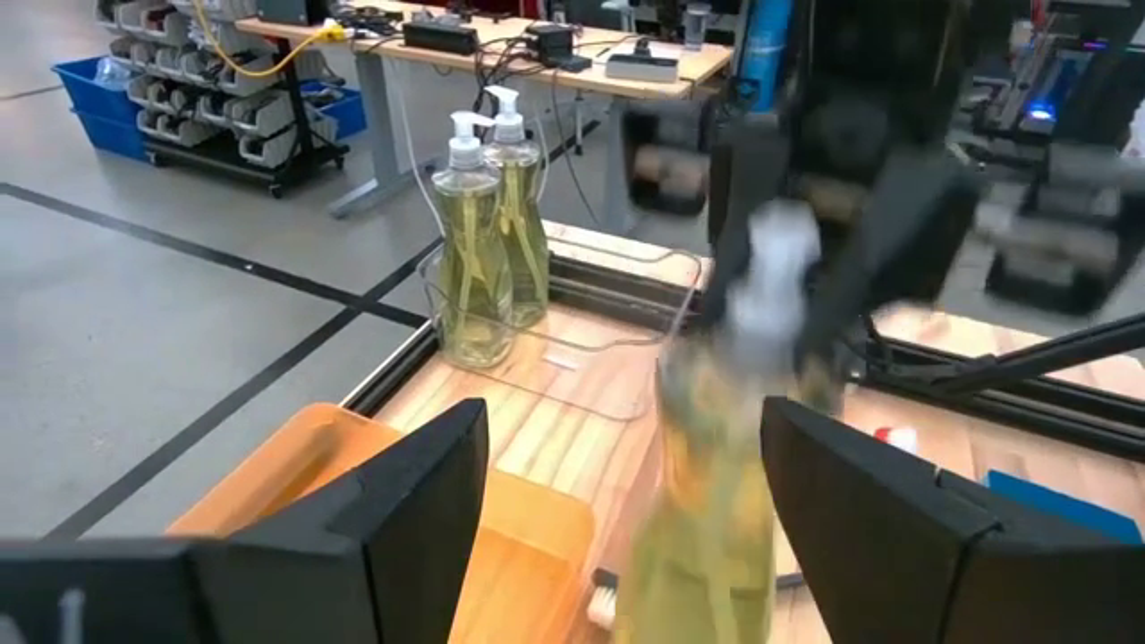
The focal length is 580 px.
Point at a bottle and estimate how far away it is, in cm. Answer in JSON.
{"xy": [510, 152], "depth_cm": 54.8}
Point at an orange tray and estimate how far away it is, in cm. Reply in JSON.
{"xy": [523, 591], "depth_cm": 41.5}
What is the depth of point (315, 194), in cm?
279.3
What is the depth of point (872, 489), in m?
0.07
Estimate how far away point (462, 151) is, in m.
0.49
